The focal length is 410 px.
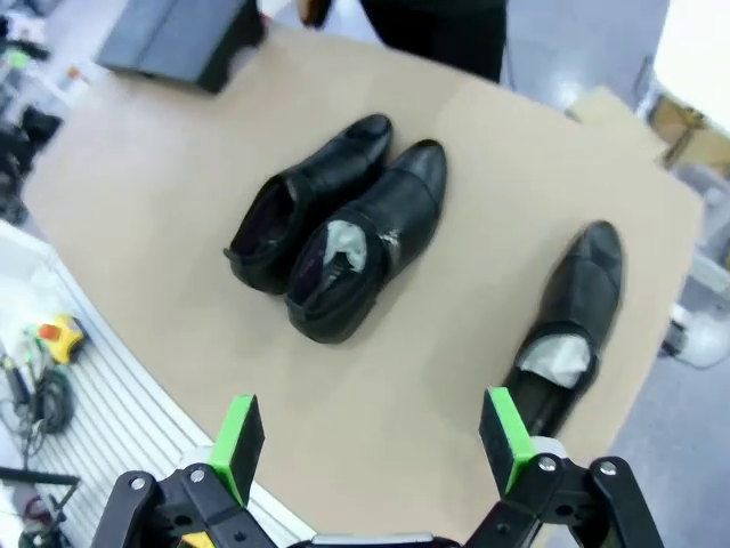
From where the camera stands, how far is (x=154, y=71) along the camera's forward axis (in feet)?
2.039

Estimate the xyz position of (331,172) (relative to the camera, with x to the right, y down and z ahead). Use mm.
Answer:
(-38, -124, 458)

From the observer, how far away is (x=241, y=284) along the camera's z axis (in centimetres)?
51.4

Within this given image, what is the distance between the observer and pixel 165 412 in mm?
631

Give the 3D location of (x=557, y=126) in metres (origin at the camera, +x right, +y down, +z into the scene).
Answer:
(0.252, -0.204, 0.478)

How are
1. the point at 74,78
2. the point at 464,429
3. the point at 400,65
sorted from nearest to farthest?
the point at 464,429 < the point at 400,65 < the point at 74,78

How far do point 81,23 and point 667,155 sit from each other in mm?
4719

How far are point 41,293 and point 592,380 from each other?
1024 millimetres

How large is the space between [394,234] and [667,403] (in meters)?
1.264

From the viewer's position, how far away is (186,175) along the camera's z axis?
23.41 inches

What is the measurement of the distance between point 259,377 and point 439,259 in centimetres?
25.1

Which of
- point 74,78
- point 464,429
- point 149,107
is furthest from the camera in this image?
point 74,78

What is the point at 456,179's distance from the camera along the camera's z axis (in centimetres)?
48.9

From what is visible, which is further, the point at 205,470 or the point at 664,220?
the point at 664,220

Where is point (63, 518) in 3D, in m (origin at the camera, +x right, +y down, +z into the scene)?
(-0.608, 0.477, 0.573)

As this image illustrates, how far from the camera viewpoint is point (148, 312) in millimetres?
537

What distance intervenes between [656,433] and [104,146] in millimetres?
1701

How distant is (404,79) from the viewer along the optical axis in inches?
21.70

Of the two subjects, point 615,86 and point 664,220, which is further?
point 615,86

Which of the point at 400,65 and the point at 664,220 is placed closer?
the point at 664,220

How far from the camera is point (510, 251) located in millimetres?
448

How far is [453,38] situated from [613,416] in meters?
0.685

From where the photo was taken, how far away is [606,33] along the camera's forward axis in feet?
4.774
